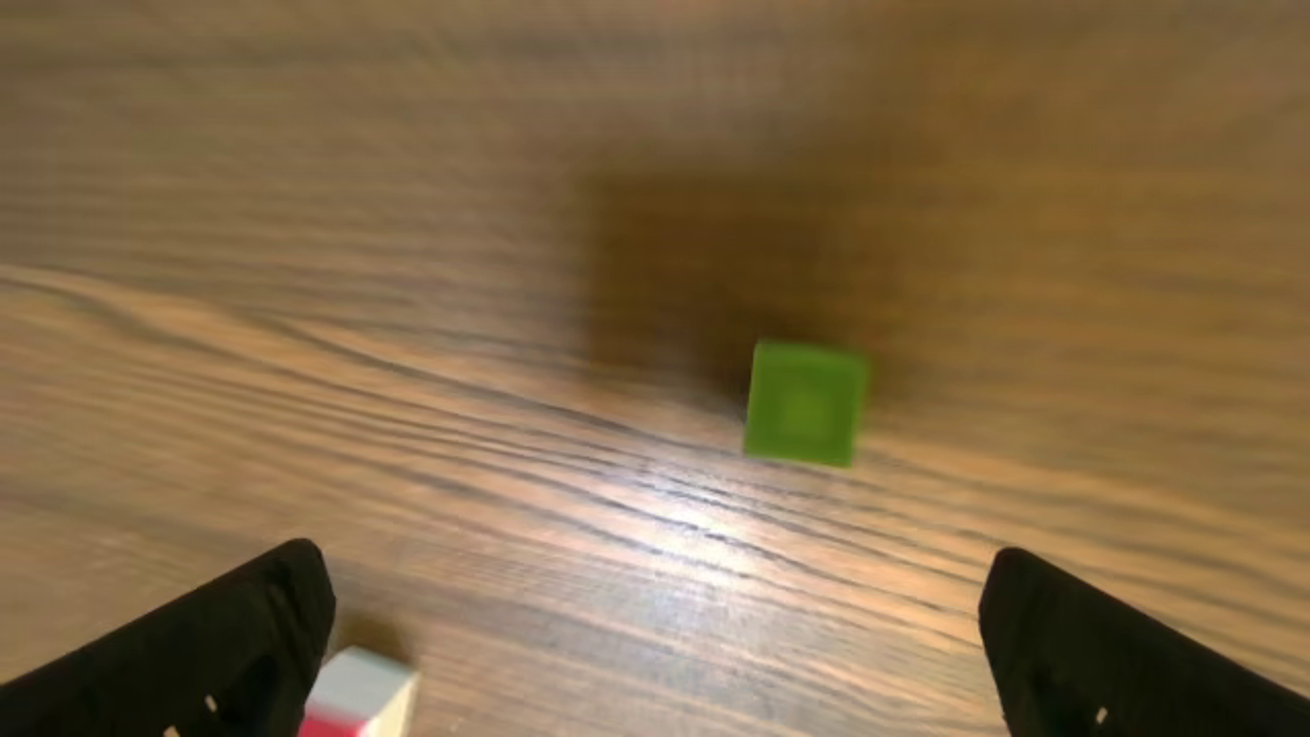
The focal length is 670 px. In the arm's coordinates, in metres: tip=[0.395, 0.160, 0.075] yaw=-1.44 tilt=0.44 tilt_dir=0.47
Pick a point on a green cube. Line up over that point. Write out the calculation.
Green cube: at (805, 402)
Going straight down, the gripper lands at: (706, 459)
Offset right in the image ≈ 0.025 m
Offset up in the image ≈ 0.021 m
Image right, in the arm's axes = (cos(yaw), sin(yaw)) = (cos(-1.44), sin(-1.44)) = (0.130, -0.991)
Image up, in the arm's axes = (-sin(yaw), cos(yaw)) = (0.991, 0.130)
Move = offset right · image right + offset up · image up = 0.025 · (0.130, -0.991) + 0.021 · (0.991, 0.130) = (0.024, -0.022) m
New position = tip + move = (0.395, 0.160) + (0.024, -0.022) = (0.419, 0.138) m
Length of the move = √(0.024² + (-0.022)²) = 0.033 m
Already lined up (within 0.02 m)? 0.033 ≥ 0.02, so no
